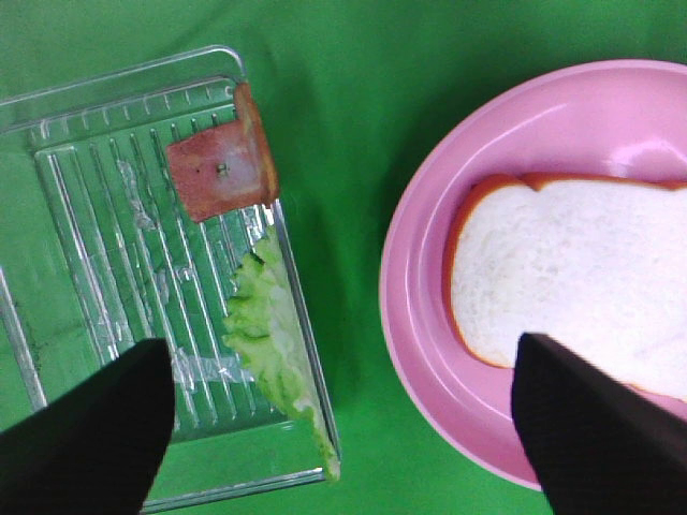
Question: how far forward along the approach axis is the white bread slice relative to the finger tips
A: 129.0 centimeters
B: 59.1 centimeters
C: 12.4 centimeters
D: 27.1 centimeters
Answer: C

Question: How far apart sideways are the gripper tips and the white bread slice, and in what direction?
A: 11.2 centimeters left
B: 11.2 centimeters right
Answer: B

